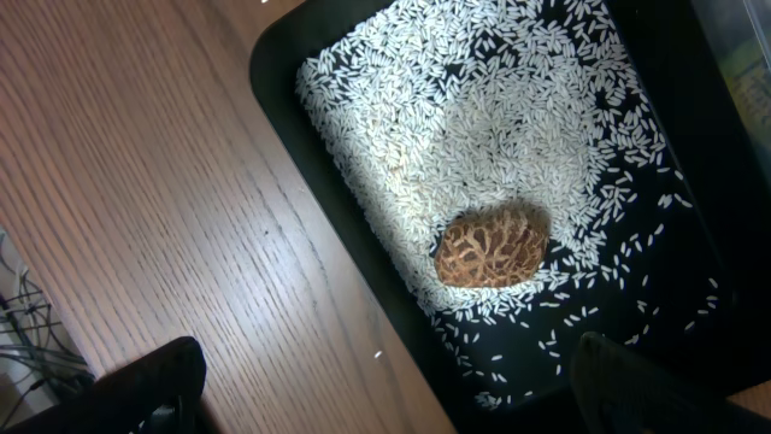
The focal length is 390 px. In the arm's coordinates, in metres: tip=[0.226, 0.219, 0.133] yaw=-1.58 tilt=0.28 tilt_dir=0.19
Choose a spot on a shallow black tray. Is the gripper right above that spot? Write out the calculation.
Shallow black tray: pixel (718, 357)
Spot straight below the gripper: (400, 233)
Offset right in the picture ≈ 0.185 m
Offset up in the picture ≈ -0.067 m
Picture right, in the arm's axes = (cos(yaw), sin(yaw)) = (cos(-1.58), sin(-1.58)) = (-0.009, -1.000)
Picture up, in the arm's axes = (-sin(yaw), cos(yaw)) = (1.000, -0.009)
Move = offset right × picture right + offset up × picture up = 0.185 × (-0.009, -1.000) + (-0.067) × (1.000, -0.009) = (-0.069, -0.184) m
Goal = tip + move = (0.226, 0.219) + (-0.069, -0.184) = (0.157, 0.035) m
Distance to move = √((-0.069)² + (-0.184)²) = 0.197 m
Lined up (within 0.02 m)? 0.197 ≥ 0.02, so no
